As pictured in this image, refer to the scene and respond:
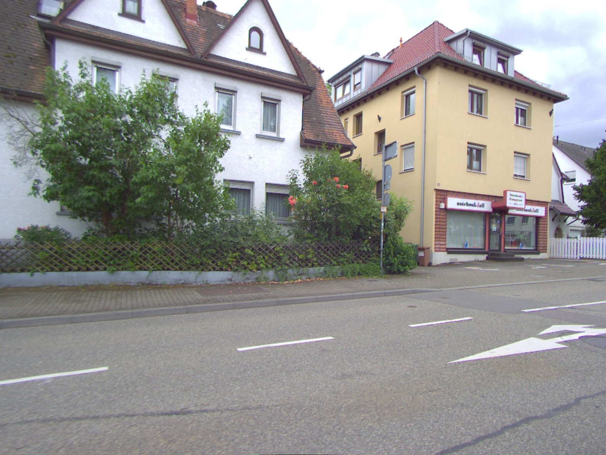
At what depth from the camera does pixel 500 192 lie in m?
19.8

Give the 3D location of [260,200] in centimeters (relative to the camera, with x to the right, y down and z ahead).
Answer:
(-157, -97, 1371)

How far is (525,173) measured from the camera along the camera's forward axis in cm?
2113

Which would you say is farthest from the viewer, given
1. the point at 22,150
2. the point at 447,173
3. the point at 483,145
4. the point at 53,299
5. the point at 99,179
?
the point at 483,145

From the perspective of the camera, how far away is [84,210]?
9907 mm

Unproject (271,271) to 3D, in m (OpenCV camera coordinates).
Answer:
(-0.91, 1.22, 10.77)

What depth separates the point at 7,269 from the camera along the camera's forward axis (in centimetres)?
936

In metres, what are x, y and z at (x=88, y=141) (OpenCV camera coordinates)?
(-4.65, -1.79, 8.10)

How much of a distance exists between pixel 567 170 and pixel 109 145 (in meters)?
44.3

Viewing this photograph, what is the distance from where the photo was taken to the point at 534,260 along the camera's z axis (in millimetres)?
17909

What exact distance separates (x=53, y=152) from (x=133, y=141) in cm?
218

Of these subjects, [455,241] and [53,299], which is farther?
[455,241]

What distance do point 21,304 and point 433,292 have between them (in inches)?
366

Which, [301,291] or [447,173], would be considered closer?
[301,291]

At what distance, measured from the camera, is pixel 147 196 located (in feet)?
28.6

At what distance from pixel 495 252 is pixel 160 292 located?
55.1 ft

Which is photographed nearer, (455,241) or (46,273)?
(46,273)

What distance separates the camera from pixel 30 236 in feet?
32.9

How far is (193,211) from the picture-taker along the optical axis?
10007mm

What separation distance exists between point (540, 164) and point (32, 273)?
24.4 m

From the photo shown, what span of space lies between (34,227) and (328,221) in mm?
8012

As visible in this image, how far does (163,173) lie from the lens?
28.0ft

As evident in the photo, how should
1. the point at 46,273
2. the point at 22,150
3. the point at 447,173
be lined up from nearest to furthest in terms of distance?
the point at 46,273
the point at 22,150
the point at 447,173
